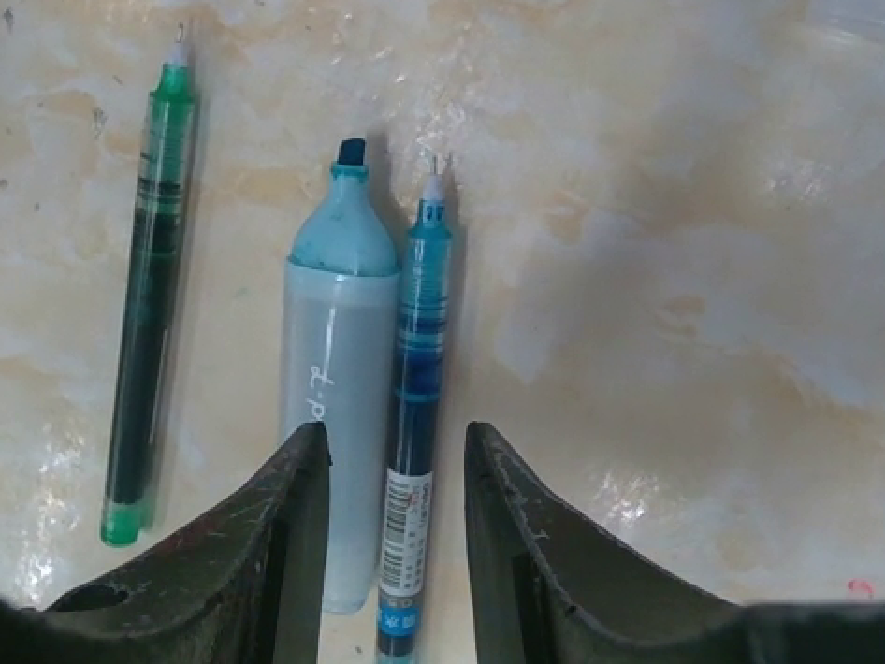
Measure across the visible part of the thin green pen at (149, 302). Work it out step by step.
True size ≈ 12.1 cm
Edges: (124, 544), (178, 39)
Size in the image = √((178 - 124)² + (544 - 39)²) = 508 px
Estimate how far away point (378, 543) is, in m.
0.176
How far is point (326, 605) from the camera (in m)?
0.179
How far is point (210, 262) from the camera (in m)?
0.179
